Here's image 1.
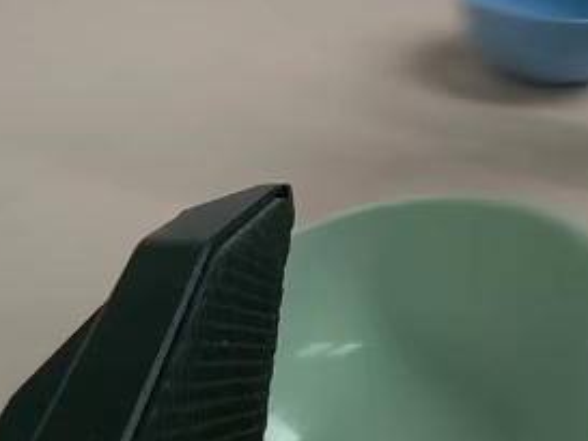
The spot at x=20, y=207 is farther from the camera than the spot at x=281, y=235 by 28 cm.
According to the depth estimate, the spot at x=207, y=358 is 7 cm from the camera.
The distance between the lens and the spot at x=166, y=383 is 7 cm.
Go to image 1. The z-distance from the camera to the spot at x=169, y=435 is 7 cm.
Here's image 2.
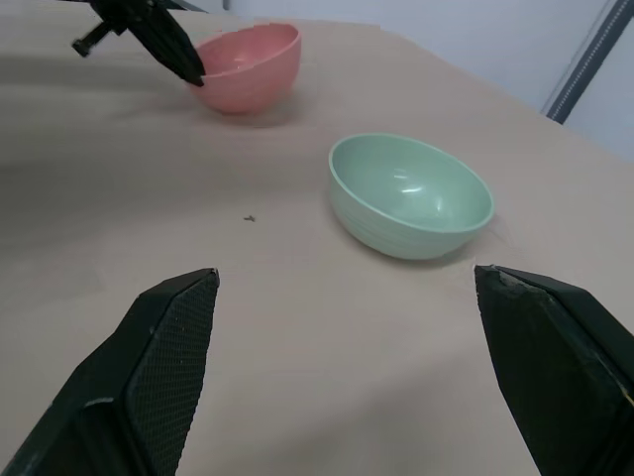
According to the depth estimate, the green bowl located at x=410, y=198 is 34 cm from the camera.
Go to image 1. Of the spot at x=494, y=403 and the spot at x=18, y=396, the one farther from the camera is the spot at x=494, y=403.
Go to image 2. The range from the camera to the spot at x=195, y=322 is 8 cm.
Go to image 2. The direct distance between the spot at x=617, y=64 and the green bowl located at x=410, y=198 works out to 73 cm.
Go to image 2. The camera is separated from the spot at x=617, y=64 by 75 cm.
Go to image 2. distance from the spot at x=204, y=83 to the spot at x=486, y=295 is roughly 35 cm
